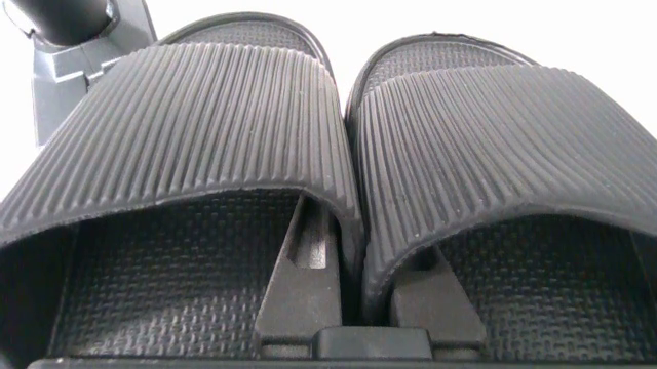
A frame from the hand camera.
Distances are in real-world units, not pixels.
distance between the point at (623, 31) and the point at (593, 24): 2.6 cm.
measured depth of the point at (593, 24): 33.4 cm.
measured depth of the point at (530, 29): 34.5 cm.
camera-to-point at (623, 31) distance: 32.5 cm.
